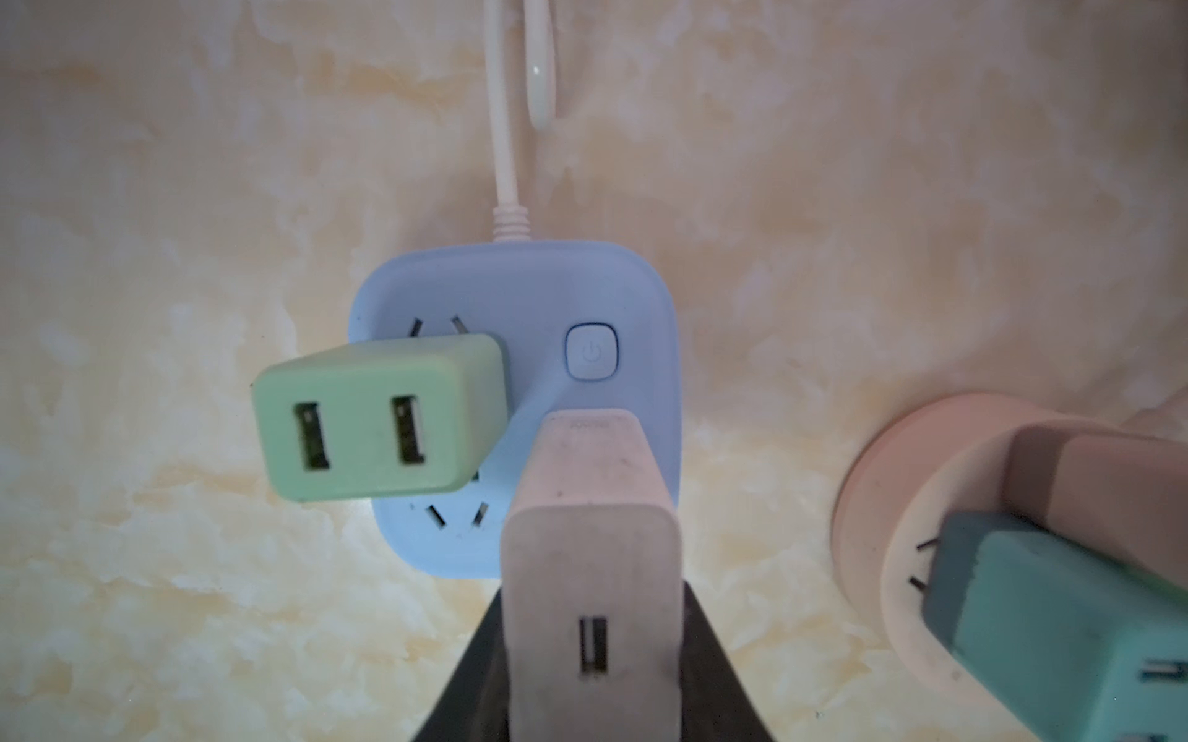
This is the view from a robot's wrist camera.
**With the camera at the origin and axes x right, y down, z forward, what are the coordinates of the blue power strip in centimeters?**
(1.3, -2.2, 11.7)

**Please provide the camera-relative position of the power button as an (x, y, z) triple in centimeters, using the convention x right, y down, z forward.**
(0.0, -0.6, 12.0)

**Estimate the camera-relative 3D coordinates of the round pink socket. Units: centimeters. Axes: x right, y down, z forward.**
(9.9, 4.3, 13.6)

